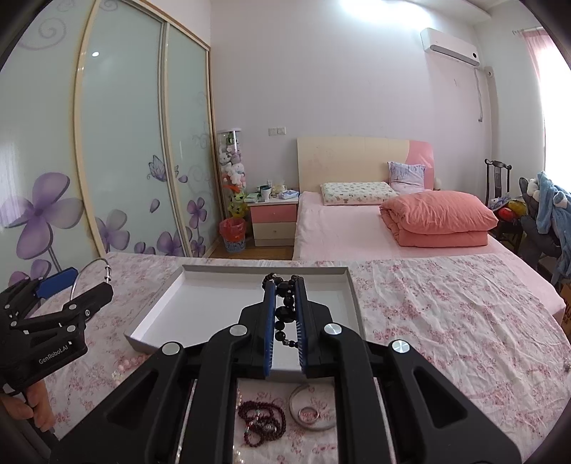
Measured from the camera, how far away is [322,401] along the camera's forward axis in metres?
0.185

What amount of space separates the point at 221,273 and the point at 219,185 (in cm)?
212.7

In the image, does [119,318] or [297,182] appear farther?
[297,182]

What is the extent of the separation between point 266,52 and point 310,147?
3.906 feet

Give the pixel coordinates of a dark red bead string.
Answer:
(262, 423)

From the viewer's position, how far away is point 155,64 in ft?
3.490

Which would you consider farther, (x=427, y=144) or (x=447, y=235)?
(x=427, y=144)

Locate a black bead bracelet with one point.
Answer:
[284, 311]

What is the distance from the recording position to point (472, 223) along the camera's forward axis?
0.913m

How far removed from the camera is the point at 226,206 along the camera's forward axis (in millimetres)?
2342

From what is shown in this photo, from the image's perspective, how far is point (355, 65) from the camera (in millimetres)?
1716

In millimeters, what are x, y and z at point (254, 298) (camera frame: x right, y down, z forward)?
(-53, 114, 362)

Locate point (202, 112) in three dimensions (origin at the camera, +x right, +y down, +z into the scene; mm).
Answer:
(-829, -1196, 1871)

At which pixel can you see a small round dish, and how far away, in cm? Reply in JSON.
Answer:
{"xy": [314, 414], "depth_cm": 17.0}

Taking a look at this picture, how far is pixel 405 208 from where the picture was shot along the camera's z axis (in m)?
1.079

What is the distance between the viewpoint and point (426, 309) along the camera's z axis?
28.9 cm

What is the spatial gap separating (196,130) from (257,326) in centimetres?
215.4

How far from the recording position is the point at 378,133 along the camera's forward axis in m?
1.975

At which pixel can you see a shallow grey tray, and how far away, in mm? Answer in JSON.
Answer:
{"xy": [171, 286], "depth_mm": 372}

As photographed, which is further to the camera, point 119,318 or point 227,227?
point 227,227

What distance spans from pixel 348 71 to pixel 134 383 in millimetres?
2507
